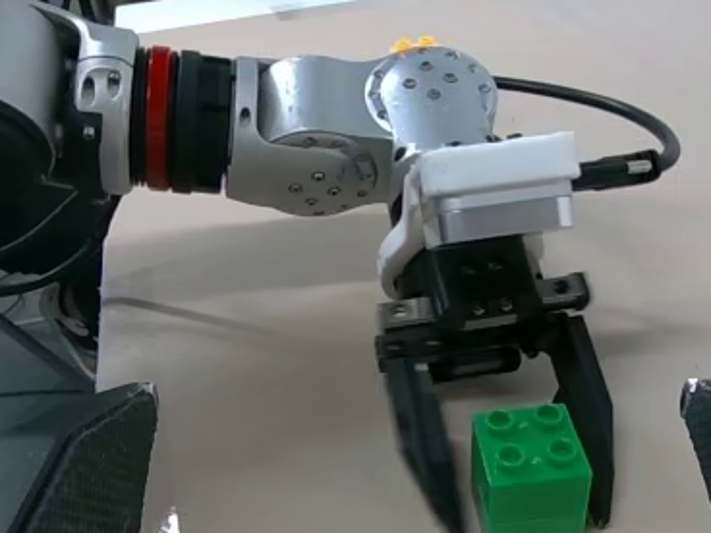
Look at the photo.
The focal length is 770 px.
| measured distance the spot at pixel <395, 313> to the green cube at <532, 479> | 85 mm. |
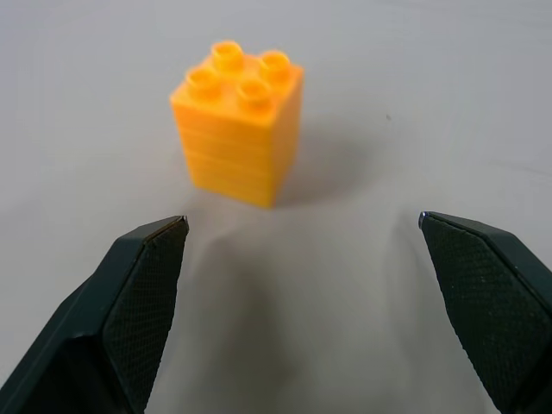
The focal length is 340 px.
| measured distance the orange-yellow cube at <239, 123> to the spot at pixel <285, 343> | 62 mm. |
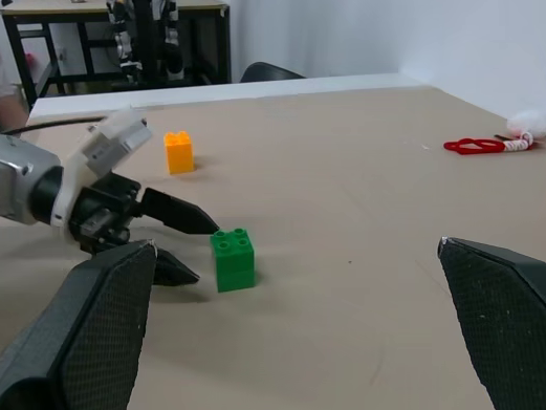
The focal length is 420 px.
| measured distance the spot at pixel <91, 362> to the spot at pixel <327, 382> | 222 mm. |
